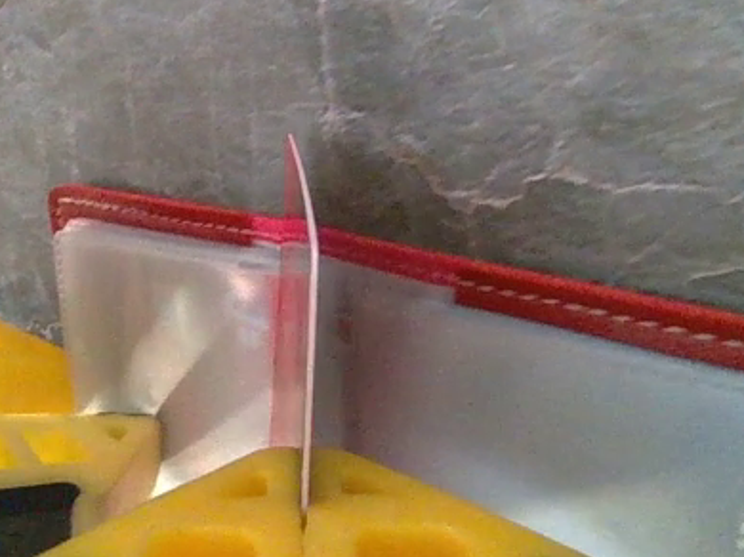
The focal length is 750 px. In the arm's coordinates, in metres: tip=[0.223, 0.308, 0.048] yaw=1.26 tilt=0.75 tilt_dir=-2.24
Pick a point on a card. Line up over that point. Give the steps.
Card: pixel (300, 306)
Where the gripper would land: (420, 410)
Error right in the picture ≈ -0.023 m
Error up in the picture ≈ 0.010 m
Picture right, in the arm's axes = (cos(yaw), sin(yaw)) = (cos(1.26), sin(1.26)) = (0.306, 0.952)
Picture up, in the arm's axes = (-sin(yaw), cos(yaw)) = (-0.952, 0.306)
Move = error right × picture right + error up × picture up = -0.023 × (0.306, 0.952) + 0.010 × (-0.952, 0.306) = (-0.017, -0.019) m
Target = tip + move = (0.223, 0.308) + (-0.017, -0.019) = (0.206, 0.289) m
Length of the move = √((-0.017)² + (-0.019)²) = 0.025 m
Already lined up (within 0.02 m)? 0.025 ≥ 0.02, so no
